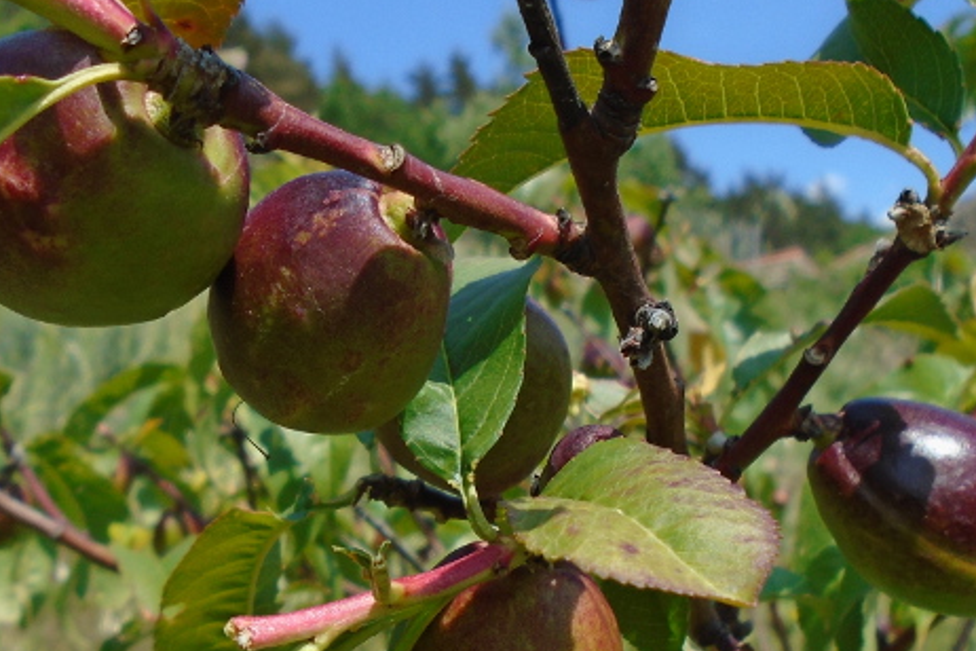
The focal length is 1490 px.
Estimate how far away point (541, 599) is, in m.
0.237
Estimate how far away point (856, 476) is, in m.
0.262
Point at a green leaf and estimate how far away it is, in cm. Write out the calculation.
Pixel: (696, 104)
Edges: (476, 134), (898, 91)
Span in pixels = sqrt((898 - 476)^2 + (134 - 91)^2) = 424 px
Real span ≈ 6.8 cm
Depth = focal length * real span / span in pixels = 1490 * 6.8 / 424 = 23.9 cm
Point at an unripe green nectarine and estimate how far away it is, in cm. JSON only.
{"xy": [94, 199], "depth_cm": 19.8}
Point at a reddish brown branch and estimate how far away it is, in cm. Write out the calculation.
Pixel: (814, 362)
Edges: (725, 476), (907, 246)
Span in pixels = sqrt((907 - 725)^2 + (476 - 246)^2) = 293 px
Real span ≈ 5.0 cm
Depth = focal length * real span / span in pixels = 1490 * 5.0 / 293 = 25.4 cm
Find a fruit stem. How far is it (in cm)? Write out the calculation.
Pixel: (370, 603)
Edges: (237, 643), (514, 556)
Span in pixels = sqrt((514 - 237)^2 + (643 - 556)^2) = 290 px
Real span ≈ 4.4 cm
Depth = focal length * real span / span in pixels = 1490 * 4.4 / 290 = 22.6 cm
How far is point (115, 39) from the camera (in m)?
0.196
